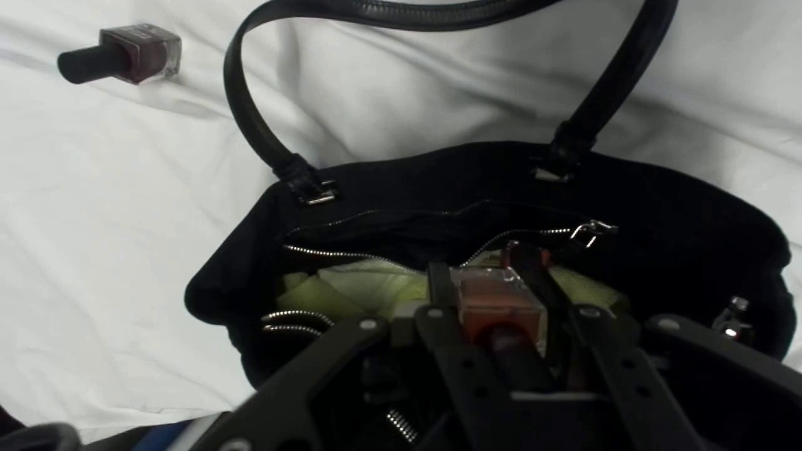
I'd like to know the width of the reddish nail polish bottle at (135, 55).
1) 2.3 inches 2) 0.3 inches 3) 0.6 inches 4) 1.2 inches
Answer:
4
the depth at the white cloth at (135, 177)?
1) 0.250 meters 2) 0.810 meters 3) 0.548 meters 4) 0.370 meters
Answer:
4
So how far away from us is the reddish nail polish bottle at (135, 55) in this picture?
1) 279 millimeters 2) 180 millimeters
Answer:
1
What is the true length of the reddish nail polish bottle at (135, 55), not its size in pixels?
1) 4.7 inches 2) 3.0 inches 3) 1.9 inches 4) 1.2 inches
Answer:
2
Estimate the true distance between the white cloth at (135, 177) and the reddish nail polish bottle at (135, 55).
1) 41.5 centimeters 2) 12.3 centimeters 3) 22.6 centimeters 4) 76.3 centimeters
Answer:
2
